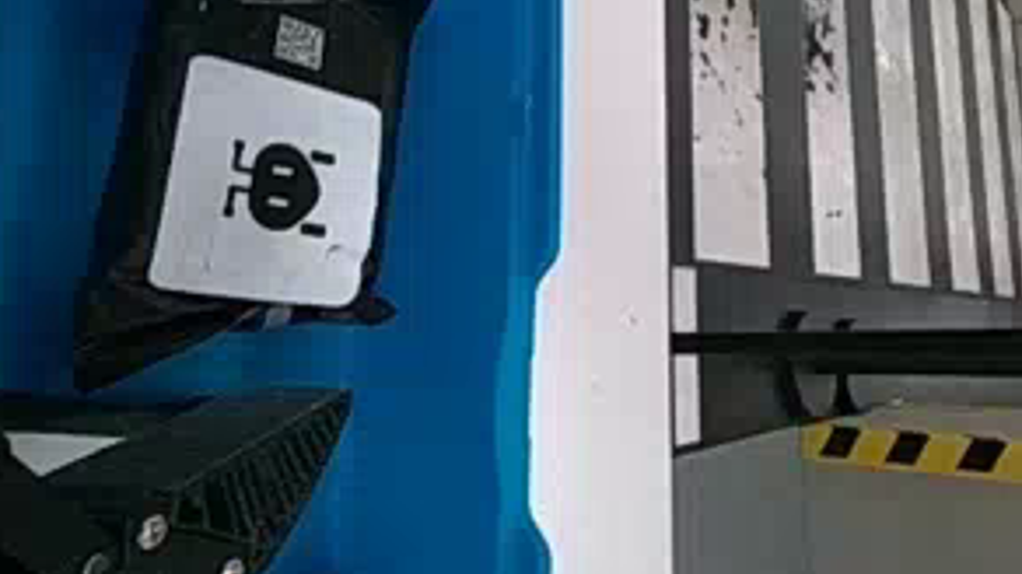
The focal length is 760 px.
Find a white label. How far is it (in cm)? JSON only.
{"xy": [274, 176], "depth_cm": 21.8}
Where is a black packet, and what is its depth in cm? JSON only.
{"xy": [145, 323], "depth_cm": 19.5}
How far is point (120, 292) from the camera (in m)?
0.191
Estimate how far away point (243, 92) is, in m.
0.214
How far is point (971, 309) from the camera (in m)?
3.890
